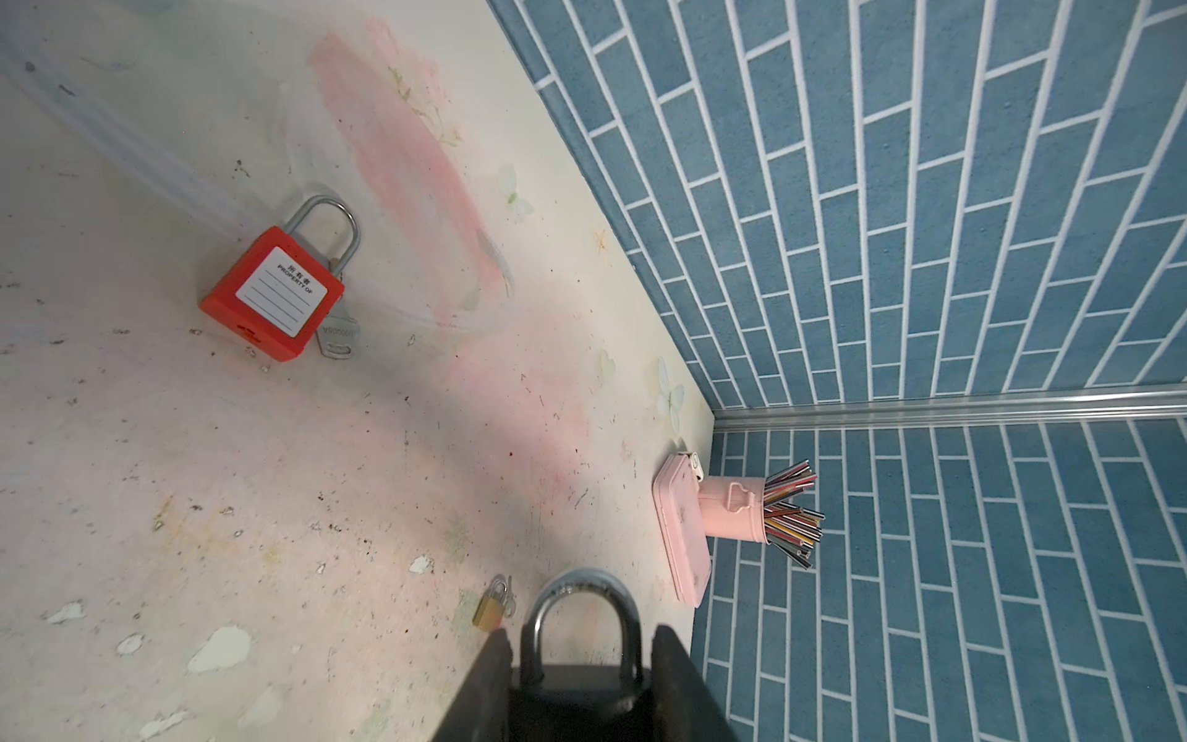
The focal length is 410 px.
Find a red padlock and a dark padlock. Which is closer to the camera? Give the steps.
Red padlock: pixel (278, 292), depth ≈ 19.5 cm
Dark padlock: pixel (570, 702), depth ≈ 8.2 cm
Comparison: 8.2 < 19.5
Answer: dark padlock
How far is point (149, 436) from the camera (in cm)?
17.2
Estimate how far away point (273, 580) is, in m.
0.204
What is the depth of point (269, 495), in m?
0.205
